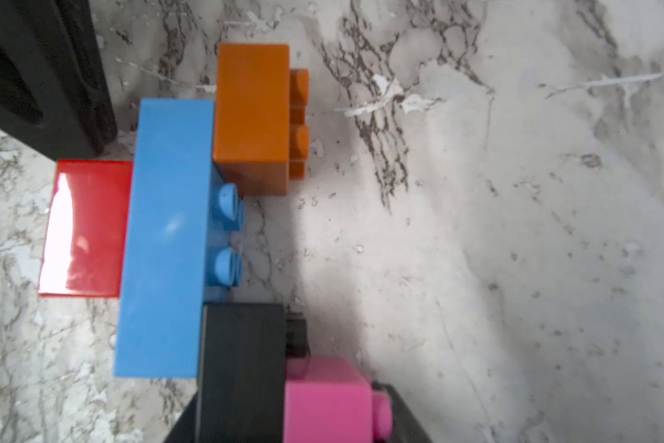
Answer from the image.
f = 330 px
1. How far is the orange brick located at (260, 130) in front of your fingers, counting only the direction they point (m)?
0.019
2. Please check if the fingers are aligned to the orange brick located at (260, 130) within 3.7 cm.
no
